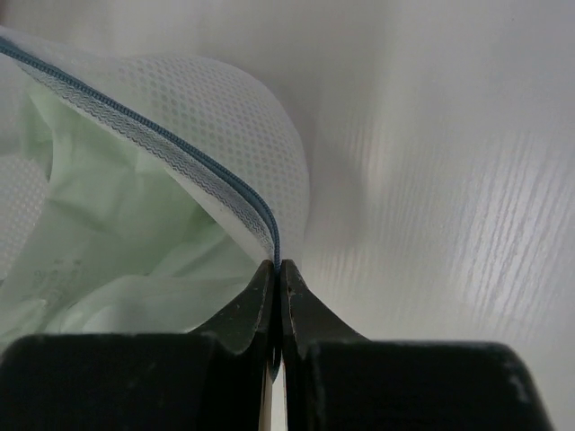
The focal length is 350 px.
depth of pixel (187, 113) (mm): 129
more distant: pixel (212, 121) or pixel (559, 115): pixel (559, 115)
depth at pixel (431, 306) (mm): 214
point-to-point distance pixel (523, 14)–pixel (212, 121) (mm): 163
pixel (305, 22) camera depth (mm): 209
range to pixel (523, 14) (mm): 173
